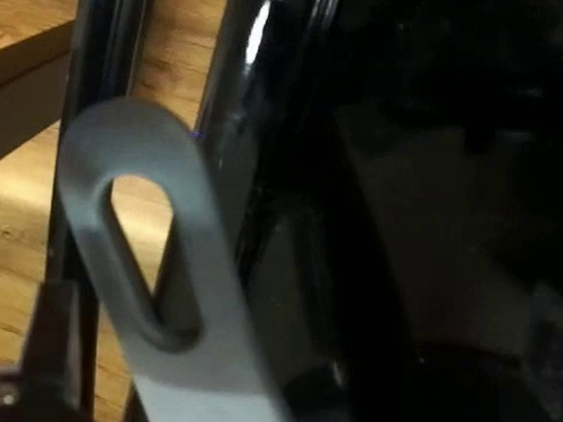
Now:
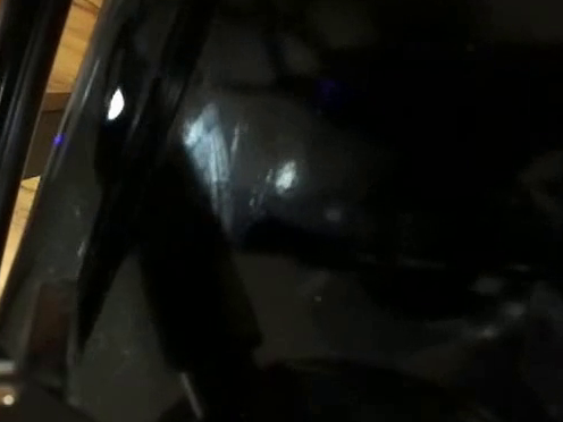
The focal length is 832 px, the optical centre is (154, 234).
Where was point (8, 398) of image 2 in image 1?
on the gripper
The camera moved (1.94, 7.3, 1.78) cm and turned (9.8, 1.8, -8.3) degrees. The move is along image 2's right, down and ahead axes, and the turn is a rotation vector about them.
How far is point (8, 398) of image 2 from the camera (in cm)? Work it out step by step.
Match in image 1: it moves with the camera, so can't triangulate
Depth ~ 11.3 cm
